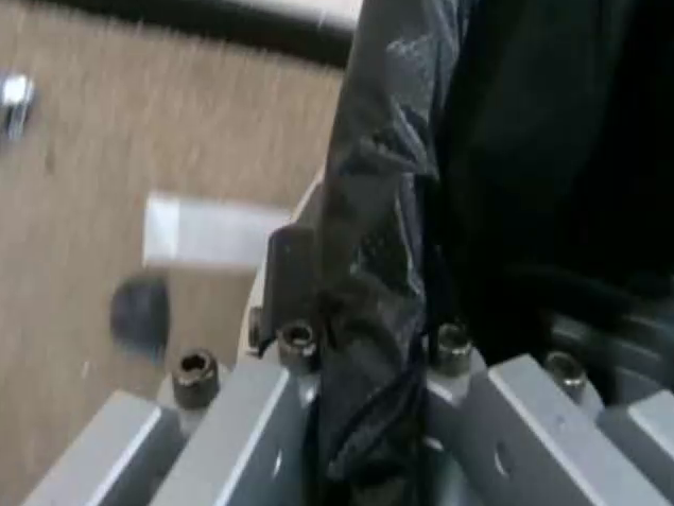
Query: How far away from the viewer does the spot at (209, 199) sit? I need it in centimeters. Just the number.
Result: 51.0
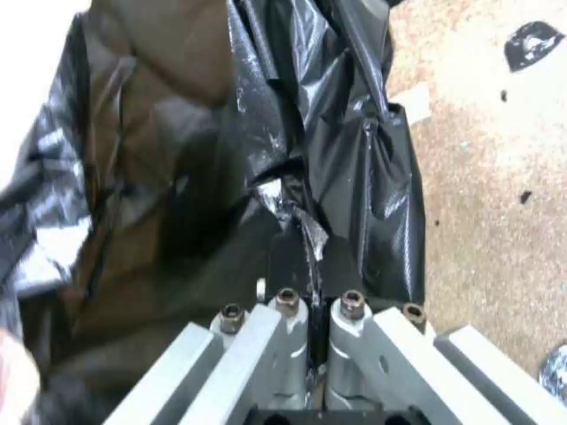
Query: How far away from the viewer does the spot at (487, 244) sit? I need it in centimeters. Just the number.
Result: 39.5
